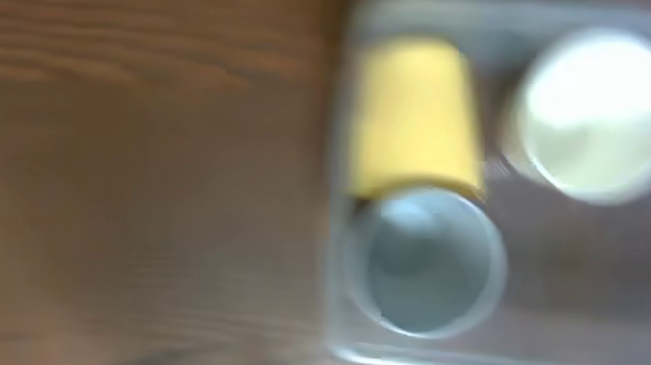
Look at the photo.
A person stands in front of the camera, facing it. Which of their hands, right or left, is farther from the container at (642, 314)?
1) right 2) left
1
Which vertical rule-of-thirds line is the container at (642, 314) farther from: right or left?
1) left 2) right
1
